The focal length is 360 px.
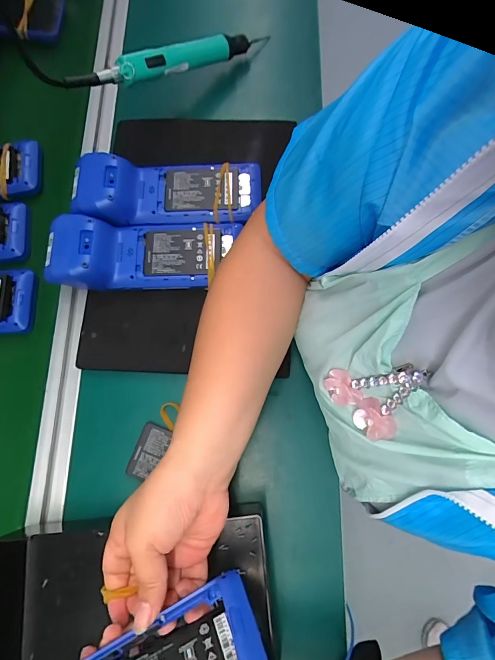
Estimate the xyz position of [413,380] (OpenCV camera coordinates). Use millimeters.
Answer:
(123, 38, 267)

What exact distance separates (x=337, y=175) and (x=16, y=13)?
0.685m

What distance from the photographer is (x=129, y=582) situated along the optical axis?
0.989ft

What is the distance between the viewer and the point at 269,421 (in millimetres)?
406

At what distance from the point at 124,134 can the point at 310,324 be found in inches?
16.86

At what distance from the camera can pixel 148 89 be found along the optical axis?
1.534 feet

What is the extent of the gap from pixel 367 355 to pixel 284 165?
179 millimetres

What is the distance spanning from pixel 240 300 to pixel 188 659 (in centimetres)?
26.2

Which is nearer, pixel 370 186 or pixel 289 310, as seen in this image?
pixel 370 186

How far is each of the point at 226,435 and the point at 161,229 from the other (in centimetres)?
26.8

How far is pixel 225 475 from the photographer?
0.294 meters

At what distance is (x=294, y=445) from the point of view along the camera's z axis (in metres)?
0.407

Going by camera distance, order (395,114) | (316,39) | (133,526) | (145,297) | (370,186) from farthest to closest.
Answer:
(316,39) → (145,297) → (133,526) → (370,186) → (395,114)

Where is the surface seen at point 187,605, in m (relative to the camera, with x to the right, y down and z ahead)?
(-0.044, 0.201, 0.264)

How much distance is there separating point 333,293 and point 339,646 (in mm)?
337

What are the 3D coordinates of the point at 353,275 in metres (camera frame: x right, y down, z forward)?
(0.079, -0.041, 0.269)

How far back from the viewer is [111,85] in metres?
0.428

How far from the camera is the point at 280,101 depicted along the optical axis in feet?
2.065

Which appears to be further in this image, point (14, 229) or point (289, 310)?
point (14, 229)

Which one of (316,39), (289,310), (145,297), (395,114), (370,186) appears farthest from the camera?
(316,39)

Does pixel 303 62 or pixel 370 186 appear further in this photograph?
pixel 303 62

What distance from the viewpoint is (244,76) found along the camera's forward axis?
0.548 m

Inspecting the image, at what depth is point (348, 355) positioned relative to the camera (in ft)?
0.980
